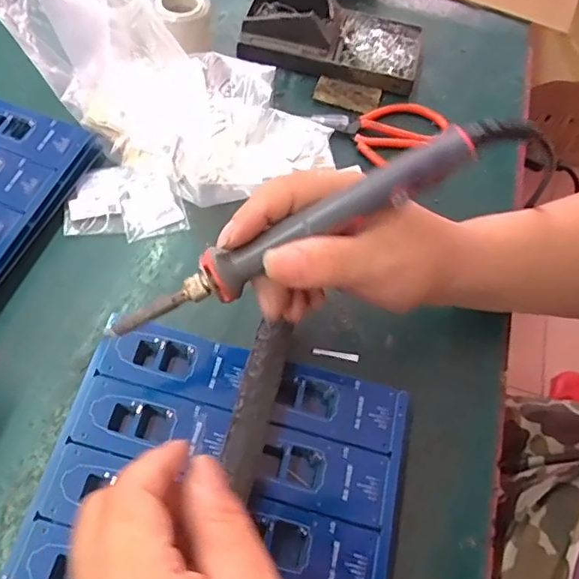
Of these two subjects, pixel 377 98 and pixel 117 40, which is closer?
pixel 117 40

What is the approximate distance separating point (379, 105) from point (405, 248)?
255 mm

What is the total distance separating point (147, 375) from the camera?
321 mm

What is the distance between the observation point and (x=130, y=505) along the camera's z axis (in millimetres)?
184

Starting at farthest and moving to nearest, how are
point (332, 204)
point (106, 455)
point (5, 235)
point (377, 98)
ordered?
point (377, 98), point (5, 235), point (106, 455), point (332, 204)

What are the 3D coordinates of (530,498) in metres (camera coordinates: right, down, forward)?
(0.176, 0.153, 0.408)

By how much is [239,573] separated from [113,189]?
0.960ft

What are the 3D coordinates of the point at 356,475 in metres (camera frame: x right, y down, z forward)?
(0.038, 0.107, 0.312)

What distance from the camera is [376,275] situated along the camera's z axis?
252 mm

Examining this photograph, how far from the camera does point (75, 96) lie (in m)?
0.412

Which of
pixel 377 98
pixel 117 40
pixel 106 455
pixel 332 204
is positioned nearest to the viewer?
pixel 332 204

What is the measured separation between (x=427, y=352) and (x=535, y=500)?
5.48 inches

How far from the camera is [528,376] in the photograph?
1.243 meters

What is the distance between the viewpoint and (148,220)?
39.1 centimetres

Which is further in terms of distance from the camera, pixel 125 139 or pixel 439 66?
pixel 439 66

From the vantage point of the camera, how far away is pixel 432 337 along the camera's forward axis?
0.373 metres

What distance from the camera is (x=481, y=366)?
0.378 m

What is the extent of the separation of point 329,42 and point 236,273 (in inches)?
11.93

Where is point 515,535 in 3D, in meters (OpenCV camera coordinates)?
(0.156, 0.170, 0.386)

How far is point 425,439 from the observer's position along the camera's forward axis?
1.265ft

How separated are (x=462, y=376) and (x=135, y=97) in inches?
12.44

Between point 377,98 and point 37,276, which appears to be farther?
point 377,98

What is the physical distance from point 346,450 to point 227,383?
0.081 metres
